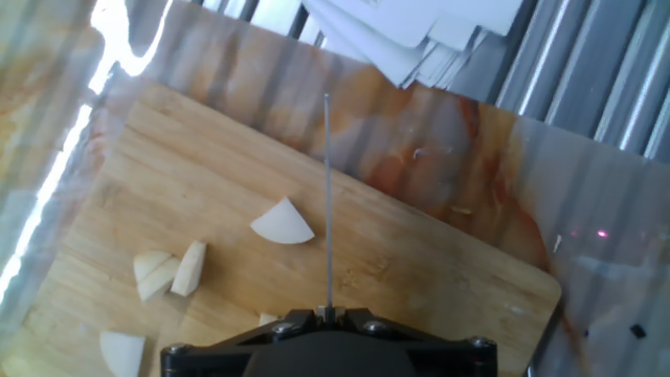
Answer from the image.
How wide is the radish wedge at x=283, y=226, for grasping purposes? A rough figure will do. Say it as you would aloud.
three centimetres
